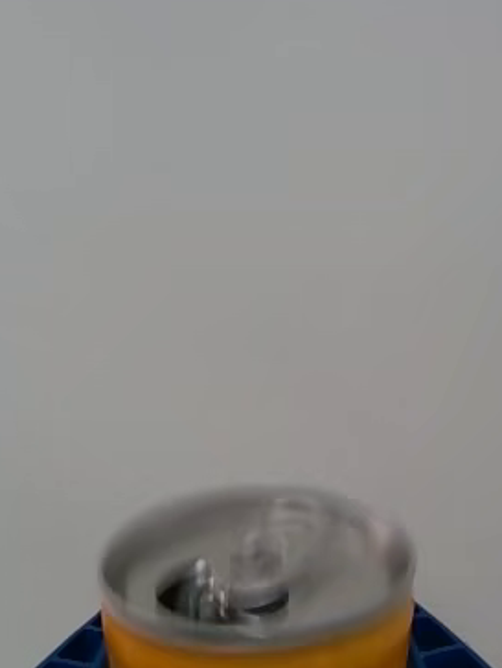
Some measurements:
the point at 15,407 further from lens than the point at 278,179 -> yes
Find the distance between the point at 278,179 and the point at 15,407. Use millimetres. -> 189 mm
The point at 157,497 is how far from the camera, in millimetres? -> 304 mm
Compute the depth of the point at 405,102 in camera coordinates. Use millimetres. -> 204 mm
